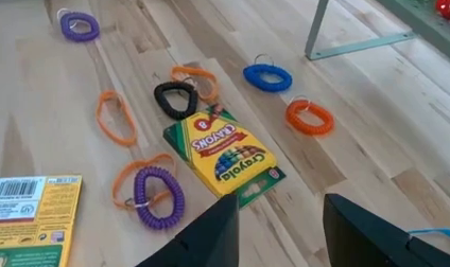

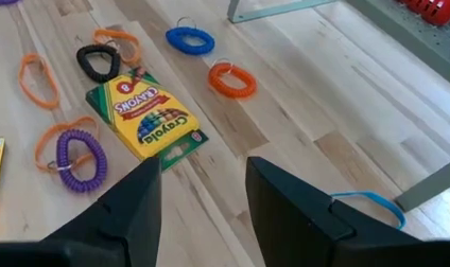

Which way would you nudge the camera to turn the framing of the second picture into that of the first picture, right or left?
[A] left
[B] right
[A]
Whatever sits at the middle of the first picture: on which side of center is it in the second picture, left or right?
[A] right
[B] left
[B]
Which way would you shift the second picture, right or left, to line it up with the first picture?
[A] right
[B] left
[A]
